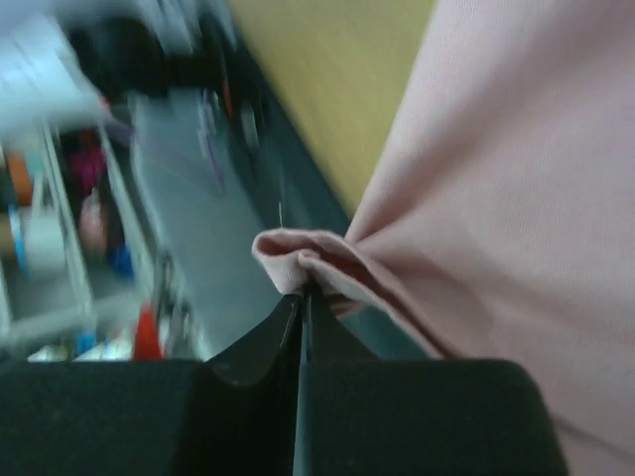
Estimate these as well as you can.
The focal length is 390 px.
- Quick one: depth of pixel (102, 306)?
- 2860 millimetres.
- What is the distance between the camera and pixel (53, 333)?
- 2676 millimetres.
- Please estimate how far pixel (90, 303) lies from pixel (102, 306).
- 83 millimetres.
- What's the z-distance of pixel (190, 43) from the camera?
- 397 millimetres.
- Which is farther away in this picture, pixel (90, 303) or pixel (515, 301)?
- Pixel (90, 303).
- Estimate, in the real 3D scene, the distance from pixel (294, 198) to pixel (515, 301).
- 231 millimetres.
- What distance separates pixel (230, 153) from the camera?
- 470 millimetres.
